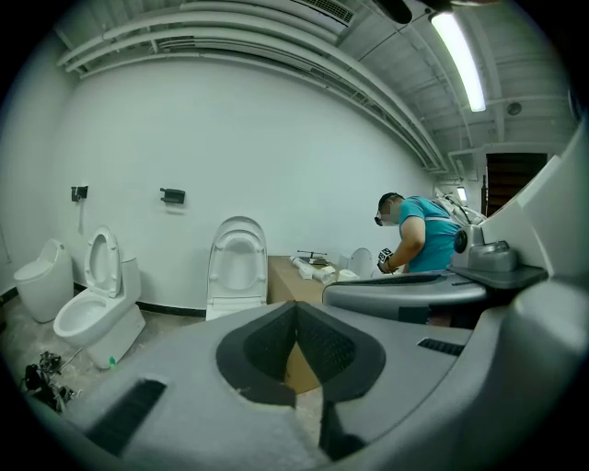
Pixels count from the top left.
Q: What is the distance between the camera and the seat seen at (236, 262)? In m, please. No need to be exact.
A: Depth: 0.9 meters.
